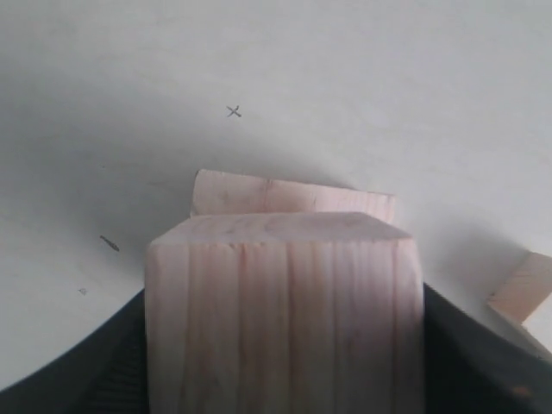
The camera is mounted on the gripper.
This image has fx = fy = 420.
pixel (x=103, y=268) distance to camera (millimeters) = 252
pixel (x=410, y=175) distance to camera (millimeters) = 241
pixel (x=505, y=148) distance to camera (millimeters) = 237
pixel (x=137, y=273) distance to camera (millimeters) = 251
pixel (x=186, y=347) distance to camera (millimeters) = 88
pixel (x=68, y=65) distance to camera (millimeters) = 254
